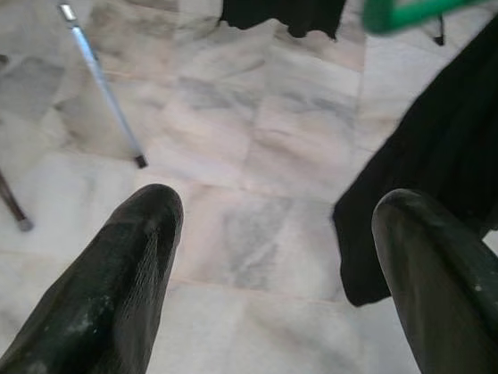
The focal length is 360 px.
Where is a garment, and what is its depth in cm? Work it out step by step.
Pixel: (308, 4)
Edge pixels: (223, 2), (342, 8)
Span in pixels = √((342 - 223)² + (8 - 2)²) = 119 px
Actual span ≈ 31.8 cm
Distance = focal length · actual span / span in pixels = 360 · 31.8 / 119 = 96.2 cm
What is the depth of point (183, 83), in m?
1.014
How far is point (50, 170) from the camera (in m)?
0.860
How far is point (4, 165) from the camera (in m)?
0.858
